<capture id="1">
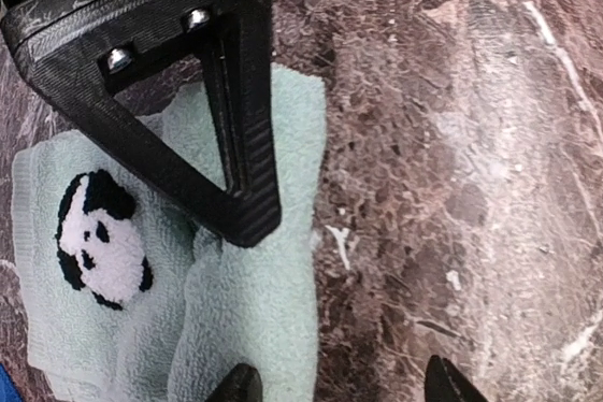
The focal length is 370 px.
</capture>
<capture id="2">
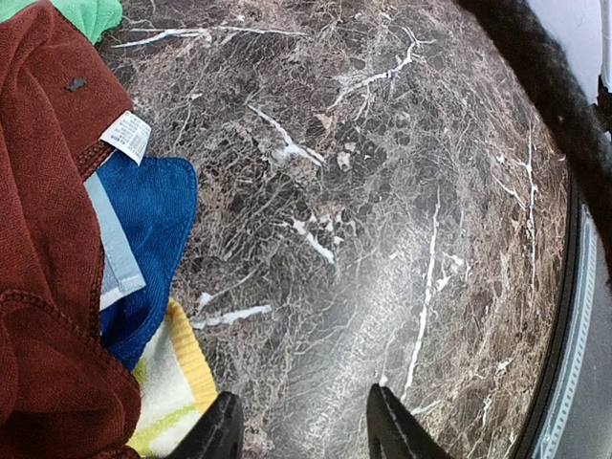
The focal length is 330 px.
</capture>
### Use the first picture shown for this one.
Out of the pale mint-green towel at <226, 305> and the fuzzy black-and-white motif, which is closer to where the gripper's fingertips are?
pale mint-green towel

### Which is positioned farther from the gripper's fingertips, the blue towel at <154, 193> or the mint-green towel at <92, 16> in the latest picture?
mint-green towel

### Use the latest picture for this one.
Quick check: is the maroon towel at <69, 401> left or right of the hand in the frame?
left

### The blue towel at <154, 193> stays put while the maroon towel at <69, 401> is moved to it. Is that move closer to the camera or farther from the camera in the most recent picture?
farther

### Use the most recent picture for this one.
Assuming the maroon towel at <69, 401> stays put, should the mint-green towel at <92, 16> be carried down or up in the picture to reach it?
down

